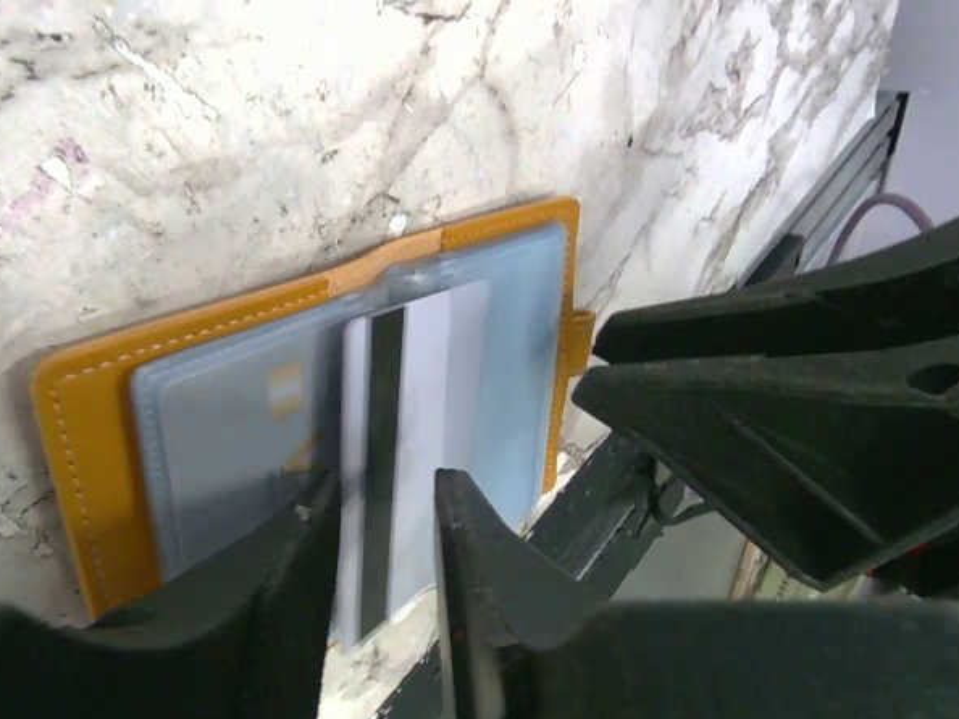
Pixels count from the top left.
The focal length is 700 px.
Give the straight-line distance between the thin white credit card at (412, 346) and the tool tip. Use centimeters. Round it.
=> 3 centimeters
